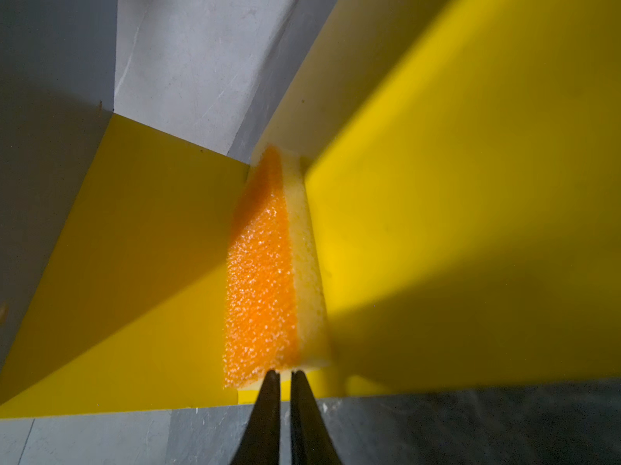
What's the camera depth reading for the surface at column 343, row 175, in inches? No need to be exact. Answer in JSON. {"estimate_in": 5}
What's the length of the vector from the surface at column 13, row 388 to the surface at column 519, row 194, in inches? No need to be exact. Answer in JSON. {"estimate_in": 8}
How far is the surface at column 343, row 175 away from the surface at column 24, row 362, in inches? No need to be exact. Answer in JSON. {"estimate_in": 7}
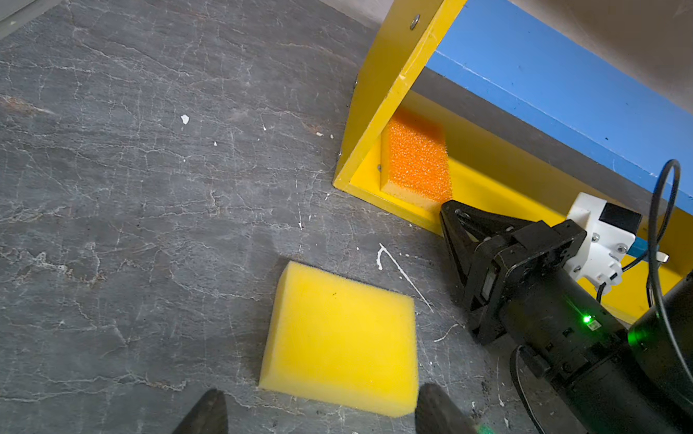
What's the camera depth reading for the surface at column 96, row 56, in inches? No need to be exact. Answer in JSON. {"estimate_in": 11}
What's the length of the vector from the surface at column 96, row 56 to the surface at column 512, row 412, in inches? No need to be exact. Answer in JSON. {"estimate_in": 18}
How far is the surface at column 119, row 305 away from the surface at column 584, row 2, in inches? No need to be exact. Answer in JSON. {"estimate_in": 26}
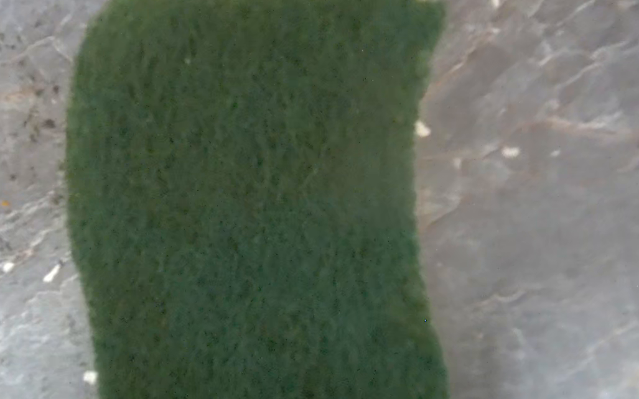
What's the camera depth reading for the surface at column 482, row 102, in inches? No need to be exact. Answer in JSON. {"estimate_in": 4}
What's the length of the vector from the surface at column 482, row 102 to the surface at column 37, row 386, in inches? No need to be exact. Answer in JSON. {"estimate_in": 5}
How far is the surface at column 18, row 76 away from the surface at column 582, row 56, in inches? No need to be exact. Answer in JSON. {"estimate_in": 5}
